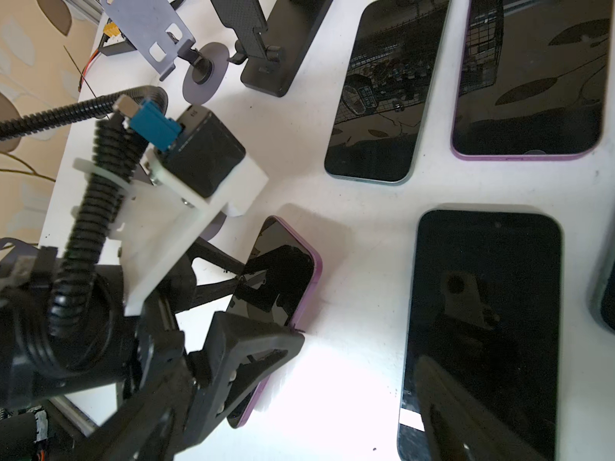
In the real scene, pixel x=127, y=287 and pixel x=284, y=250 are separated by 3.9 inches, point to point.
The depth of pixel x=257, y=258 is 8.3 inches.
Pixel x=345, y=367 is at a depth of 7.4 inches.
